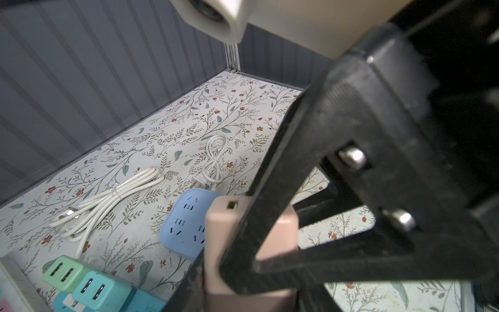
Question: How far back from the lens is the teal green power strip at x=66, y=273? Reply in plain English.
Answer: 19.8 cm, roughly.

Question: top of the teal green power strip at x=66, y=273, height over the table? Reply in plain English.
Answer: Its top is 7.7 cm up.

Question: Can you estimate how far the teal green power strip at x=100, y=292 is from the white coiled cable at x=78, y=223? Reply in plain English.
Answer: Best guess: 17.3 cm.

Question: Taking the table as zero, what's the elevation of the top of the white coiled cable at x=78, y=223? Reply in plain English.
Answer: Its top is 3.8 cm up.

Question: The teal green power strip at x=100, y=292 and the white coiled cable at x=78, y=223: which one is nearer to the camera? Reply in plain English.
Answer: Closer: the teal green power strip

